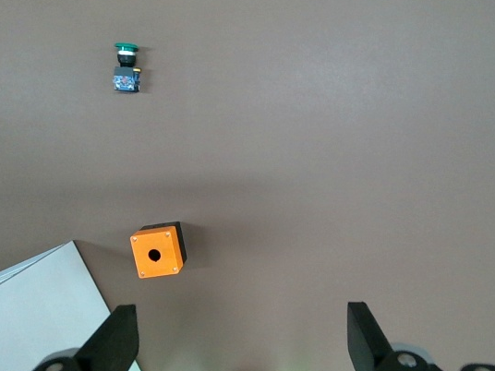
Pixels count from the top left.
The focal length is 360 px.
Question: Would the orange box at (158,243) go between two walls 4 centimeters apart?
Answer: nope

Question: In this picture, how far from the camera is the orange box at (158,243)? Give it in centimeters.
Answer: It's 61.4 centimeters away.

